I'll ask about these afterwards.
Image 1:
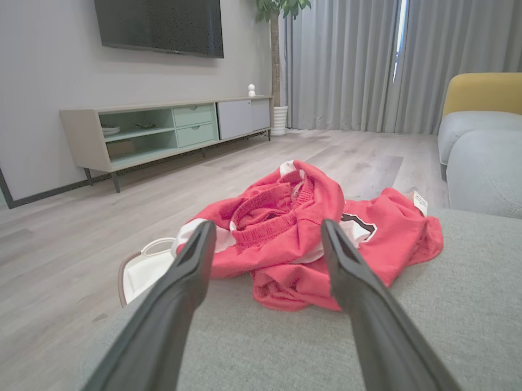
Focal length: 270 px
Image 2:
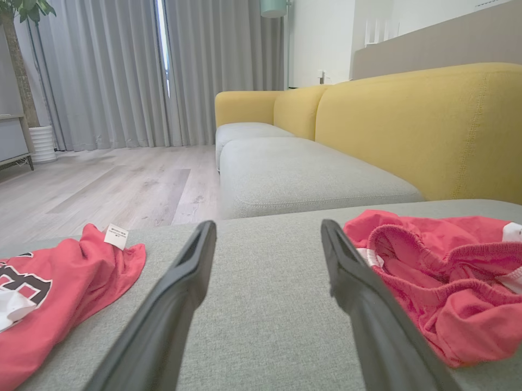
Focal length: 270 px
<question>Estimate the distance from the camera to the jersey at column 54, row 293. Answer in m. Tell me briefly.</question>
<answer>0.25 m from the camera.</answer>
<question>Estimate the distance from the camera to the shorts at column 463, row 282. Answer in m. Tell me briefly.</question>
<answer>About 0.21 m from the camera.</answer>
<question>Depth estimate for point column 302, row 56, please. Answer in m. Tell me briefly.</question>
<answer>Roughly 2.79 m.</answer>
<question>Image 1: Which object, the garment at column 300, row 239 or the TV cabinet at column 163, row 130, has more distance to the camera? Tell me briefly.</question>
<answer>the TV cabinet</answer>
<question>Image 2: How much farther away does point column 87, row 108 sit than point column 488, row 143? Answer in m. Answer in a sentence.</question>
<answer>Depth difference is 2.70 m.</answer>
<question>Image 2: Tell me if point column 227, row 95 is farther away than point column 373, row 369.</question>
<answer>yes</answer>
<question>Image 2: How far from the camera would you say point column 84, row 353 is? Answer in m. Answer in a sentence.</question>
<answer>I'd say 0.21 m.</answer>
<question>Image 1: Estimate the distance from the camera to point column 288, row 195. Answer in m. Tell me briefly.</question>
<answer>Estimated at 0.34 m.</answer>
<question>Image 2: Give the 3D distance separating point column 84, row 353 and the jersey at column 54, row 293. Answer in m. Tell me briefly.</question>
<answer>~0.07 m</answer>
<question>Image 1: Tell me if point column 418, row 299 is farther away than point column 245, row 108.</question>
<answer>no</answer>
